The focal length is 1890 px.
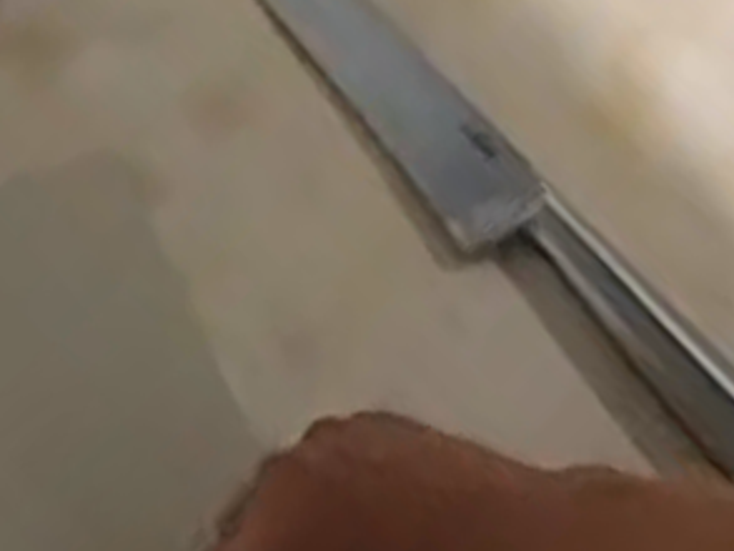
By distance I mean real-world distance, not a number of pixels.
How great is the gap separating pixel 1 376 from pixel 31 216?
0.06 m

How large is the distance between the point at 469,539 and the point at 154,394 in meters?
0.19

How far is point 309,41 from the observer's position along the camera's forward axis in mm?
743

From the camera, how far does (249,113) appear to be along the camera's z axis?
74.0 cm

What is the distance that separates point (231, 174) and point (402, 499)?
0.692 ft

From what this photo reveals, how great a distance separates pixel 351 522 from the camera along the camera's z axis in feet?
1.85

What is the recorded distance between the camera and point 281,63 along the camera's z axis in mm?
741

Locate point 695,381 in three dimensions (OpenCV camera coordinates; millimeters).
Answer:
(122, 39, 699)

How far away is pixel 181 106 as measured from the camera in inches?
29.12

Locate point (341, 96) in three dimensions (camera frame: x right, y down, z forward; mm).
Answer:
(-10, -70, 738)

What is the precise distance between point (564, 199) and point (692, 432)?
0.10m

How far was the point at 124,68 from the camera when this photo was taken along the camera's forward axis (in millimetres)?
742

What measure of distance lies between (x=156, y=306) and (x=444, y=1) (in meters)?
0.17

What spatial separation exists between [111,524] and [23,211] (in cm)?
12.6

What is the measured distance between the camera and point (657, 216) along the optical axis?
0.72 m

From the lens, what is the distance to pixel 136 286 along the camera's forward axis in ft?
2.36

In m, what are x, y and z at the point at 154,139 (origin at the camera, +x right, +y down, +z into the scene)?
(-0.082, -0.053, 0.734)

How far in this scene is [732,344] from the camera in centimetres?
70.6
